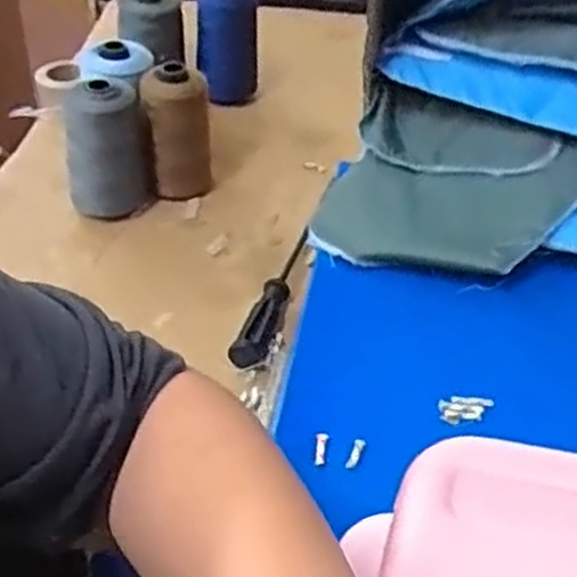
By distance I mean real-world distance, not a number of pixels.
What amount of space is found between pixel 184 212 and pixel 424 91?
23.3 centimetres

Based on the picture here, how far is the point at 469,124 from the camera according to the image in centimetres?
72.2

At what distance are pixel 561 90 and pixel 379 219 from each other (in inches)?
7.31

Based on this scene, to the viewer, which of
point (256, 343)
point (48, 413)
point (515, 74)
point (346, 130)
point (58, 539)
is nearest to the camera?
point (48, 413)

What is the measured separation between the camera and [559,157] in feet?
2.25

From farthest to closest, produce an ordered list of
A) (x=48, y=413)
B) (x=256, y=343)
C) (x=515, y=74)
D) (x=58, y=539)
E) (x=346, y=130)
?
(x=346, y=130)
(x=515, y=74)
(x=256, y=343)
(x=58, y=539)
(x=48, y=413)

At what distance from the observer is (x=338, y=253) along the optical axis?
2.231 ft

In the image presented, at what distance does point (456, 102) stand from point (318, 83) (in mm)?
242

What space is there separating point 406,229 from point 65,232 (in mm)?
302

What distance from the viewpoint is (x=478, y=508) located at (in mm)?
339

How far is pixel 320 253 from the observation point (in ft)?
2.24

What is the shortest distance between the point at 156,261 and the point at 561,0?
17.10 inches

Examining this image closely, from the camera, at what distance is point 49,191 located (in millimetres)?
756

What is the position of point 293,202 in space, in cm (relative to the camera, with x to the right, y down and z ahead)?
(0.4, -8.0, 77.8)

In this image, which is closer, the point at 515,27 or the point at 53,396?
the point at 53,396

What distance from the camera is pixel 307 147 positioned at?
0.85 metres

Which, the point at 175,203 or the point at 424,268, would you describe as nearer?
the point at 424,268

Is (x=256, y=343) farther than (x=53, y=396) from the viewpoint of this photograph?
Yes

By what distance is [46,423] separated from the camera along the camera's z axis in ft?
1.02

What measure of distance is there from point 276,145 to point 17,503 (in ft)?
1.83

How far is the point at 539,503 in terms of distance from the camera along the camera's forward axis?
13.45 inches

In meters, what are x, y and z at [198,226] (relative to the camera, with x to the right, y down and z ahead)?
(-0.081, -0.055, 0.734)

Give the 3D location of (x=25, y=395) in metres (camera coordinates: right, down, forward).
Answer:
(-0.101, 0.041, 0.306)
